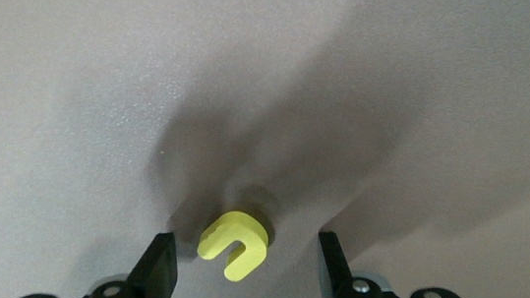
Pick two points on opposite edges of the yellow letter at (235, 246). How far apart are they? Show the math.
True span ≈ 2.5 cm
Edges: (212, 223), (257, 267)
Span in pixels = sqrt((257 - 212)^2 + (267 - 223)^2) = 63 px
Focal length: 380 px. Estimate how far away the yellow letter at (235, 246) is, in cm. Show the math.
Depth = focal length * true span / span in pixels = 380 * 2.5 / 63 = 15.1 cm
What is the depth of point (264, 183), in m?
0.148
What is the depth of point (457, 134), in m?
0.137
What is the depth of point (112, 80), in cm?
13.9
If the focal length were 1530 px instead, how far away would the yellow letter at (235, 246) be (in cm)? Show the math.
Depth = focal length * true span / span in pixels = 1530 * 2.5 / 63 = 60.7 cm
